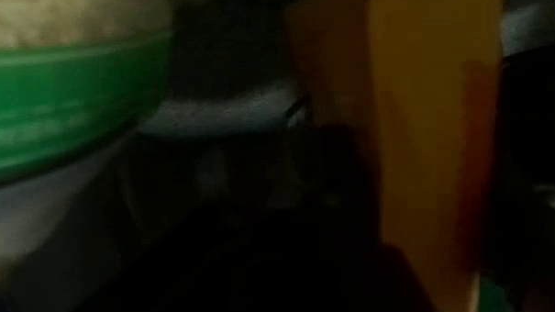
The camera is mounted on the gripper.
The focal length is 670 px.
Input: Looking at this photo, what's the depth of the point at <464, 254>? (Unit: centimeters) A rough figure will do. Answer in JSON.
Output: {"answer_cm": 14}
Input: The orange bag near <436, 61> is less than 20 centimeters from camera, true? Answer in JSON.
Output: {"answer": true}
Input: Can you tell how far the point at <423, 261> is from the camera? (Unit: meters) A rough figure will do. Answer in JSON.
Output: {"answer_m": 0.14}
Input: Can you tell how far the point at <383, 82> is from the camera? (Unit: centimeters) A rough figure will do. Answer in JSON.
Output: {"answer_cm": 14}
